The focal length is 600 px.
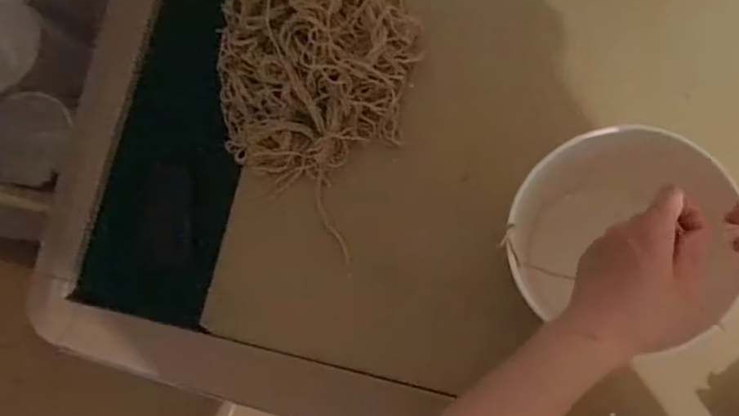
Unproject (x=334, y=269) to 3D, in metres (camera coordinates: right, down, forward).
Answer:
(-0.030, 0.059, 0.577)

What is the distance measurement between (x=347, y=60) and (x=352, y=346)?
263 mm

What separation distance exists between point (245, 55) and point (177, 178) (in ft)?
0.524

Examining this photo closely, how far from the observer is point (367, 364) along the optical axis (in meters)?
0.550

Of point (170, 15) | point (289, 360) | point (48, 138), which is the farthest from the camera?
point (48, 138)

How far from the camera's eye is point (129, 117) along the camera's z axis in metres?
0.660

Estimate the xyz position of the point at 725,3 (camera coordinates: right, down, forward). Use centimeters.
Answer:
(34.2, -19.6, 54.1)

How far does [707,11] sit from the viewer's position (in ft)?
1.805

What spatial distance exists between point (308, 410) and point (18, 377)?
815 millimetres

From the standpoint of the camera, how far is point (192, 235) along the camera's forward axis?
0.670 metres

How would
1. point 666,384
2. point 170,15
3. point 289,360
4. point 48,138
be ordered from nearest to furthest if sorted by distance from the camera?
point 666,384, point 289,360, point 170,15, point 48,138

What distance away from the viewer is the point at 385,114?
0.581m

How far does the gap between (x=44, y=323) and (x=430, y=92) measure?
1.411 feet

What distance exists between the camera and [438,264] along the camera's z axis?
0.567 m

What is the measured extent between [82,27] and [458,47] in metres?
0.829

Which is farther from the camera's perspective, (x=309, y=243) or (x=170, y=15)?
(x=170, y=15)

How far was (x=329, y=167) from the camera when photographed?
58.5cm

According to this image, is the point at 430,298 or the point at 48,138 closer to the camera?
the point at 430,298

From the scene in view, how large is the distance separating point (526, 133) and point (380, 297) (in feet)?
0.689

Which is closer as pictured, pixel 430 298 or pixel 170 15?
pixel 430 298

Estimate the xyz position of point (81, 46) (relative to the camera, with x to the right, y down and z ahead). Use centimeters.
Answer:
(-49.2, -27.8, 114.8)

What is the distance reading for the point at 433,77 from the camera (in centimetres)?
57.6

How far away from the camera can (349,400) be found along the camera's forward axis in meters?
0.534
